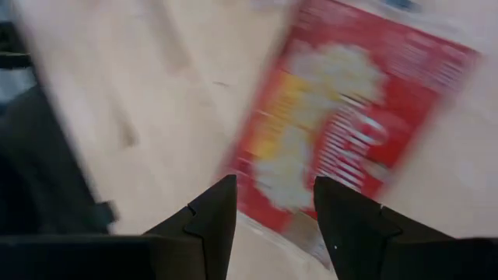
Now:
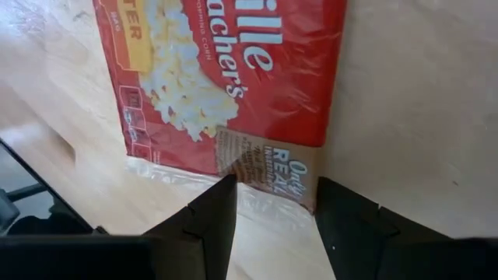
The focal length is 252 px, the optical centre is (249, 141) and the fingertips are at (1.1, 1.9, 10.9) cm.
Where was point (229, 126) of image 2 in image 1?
[306, 212]
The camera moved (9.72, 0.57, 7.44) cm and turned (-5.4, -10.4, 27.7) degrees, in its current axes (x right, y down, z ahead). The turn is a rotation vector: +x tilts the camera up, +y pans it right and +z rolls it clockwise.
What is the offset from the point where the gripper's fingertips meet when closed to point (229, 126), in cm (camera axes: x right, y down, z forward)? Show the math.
In image 1: (306, 212)
Lens distortion: small
Corrected for the turn = (306, 212) rotated by (5.4, 10.4, -27.7) degrees = (377, 144)
Shift in x = 377 - 229 = 148 px
Pixels from centre = 377 - 249 = 128 px
Depth = (focal length * move right - pixels from centre * move ahead) / shift = (252 * 9.72 - 128 * 7.44) / 148 = (2449.44 - 952.32) / 148 = 1497.12 / 148 = 10.1 cm
Right of the camera = (x - centre x) * depth / focal length = (229 - 249) * 10.1 / 252 = -0.8 cm
Down from the camera = (y - centre y) * depth / focal length = (126 - 141) * 10.1 / 252 = -0.6 cm
Offset = (right, down, depth) - fingertips = (-0.8, -0.6, 10.1) - (1.1, 1.9, 10.9) = (-1.9, -2.5, -0.8) cm
If I closed now, would that point be between the fingertips? no
